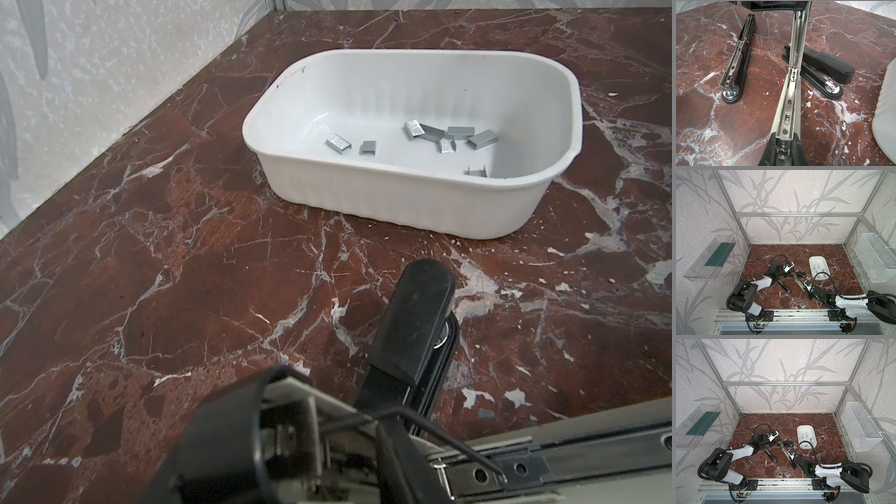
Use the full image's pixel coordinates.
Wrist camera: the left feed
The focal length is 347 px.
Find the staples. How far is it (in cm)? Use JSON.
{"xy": [460, 131], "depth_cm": 33.0}
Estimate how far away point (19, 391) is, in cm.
25.6
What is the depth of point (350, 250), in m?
0.280
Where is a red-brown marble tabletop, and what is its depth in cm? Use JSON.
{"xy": [122, 278], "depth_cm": 30.7}
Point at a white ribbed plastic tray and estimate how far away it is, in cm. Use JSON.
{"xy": [389, 198], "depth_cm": 25.6}
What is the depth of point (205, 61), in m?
0.616
